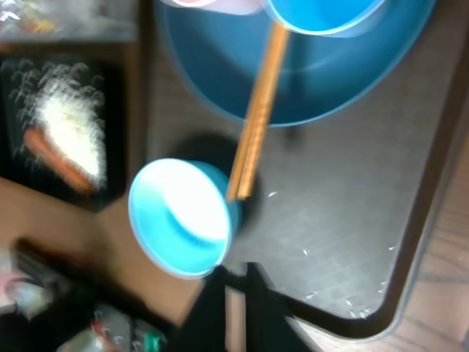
For a grab at the centre of this view, which way would the grab be too far relative to the glossy blue plate located at (334,67), right or left?
left
Ignoring the half of the frame that the part of the glossy blue plate located at (334,67) is in, which half remains to look at, right or left?
left
